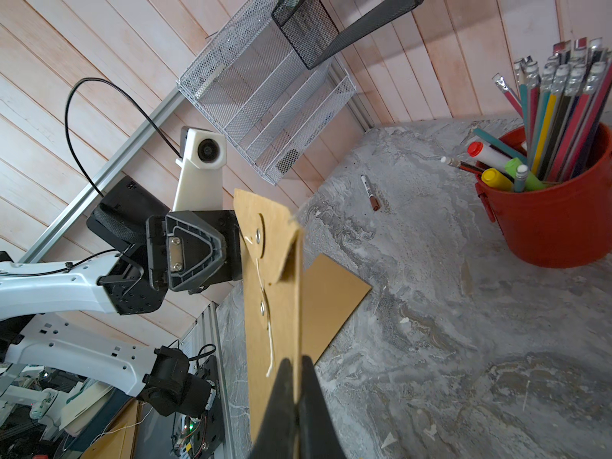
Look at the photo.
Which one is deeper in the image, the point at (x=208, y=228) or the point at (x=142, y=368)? point at (x=142, y=368)
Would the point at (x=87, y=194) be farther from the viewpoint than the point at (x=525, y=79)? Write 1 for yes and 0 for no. 1
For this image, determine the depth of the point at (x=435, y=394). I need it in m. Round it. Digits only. 0.29
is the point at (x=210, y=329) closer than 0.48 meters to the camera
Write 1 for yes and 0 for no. 0
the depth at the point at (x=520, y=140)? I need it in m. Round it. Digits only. 0.29
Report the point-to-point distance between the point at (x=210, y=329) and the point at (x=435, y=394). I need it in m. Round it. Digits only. 0.60
